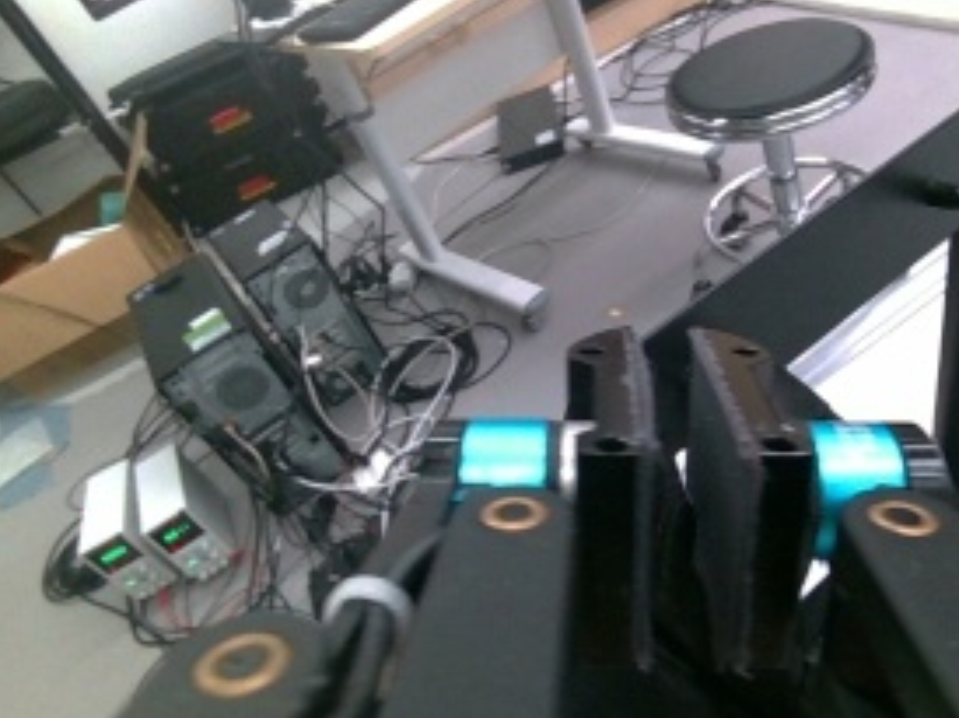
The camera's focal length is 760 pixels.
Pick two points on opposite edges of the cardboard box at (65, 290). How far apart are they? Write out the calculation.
Actual size ≈ 39.4 cm
Opposite edges: (31, 230), (103, 355)
Size in pixels = √((103 − 31)² + (355 − 230)²) = 144 px
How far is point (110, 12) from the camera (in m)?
1.136
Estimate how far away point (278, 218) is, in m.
1.507
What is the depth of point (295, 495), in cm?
135.1
